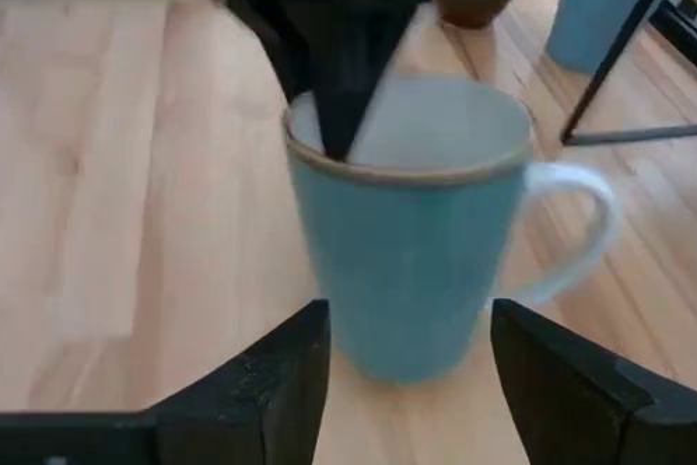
Reading the picture downward from its upper edge, which comes last, the pale teal mug at (409, 209) or the handle at (549, 286)?
Answer: The handle
To get the handle at (549, 286) more centred, should the arm rotate the camera a bit right?
Answer: Yes
Dragging the mouse pointer from the pale teal mug at (409, 209) to the handle at (549, 286) in this image, which way would it move, left or right?
Answer: Right
If someone wrongly assumed the handle at (549, 286) and the pale teal mug at (409, 209) were equally far from the camera, would they underestimate or overestimate how big the pale teal mug at (409, 209) is compared with the handle at (549, 286)?
Answer: Overestimate
Suppose the lens is sharp at the distance of the handle at (549, 286). Is the pale teal mug at (409, 209) blurry from being behind the focus or in front of the focus?
Answer: In front of the focus
